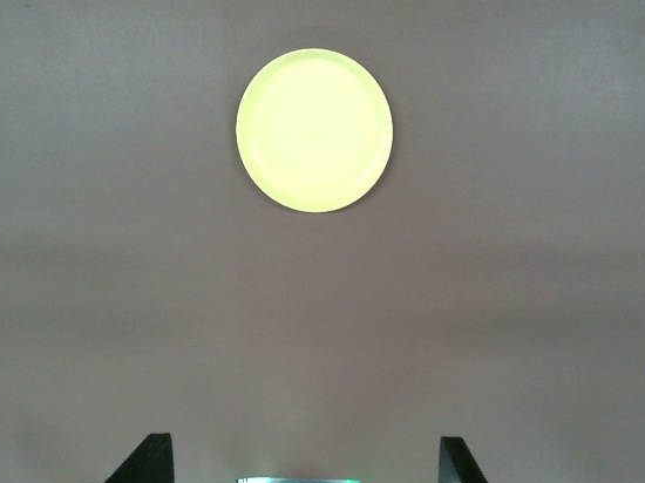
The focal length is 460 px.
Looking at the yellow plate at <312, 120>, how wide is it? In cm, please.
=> ~18.5 centimetres
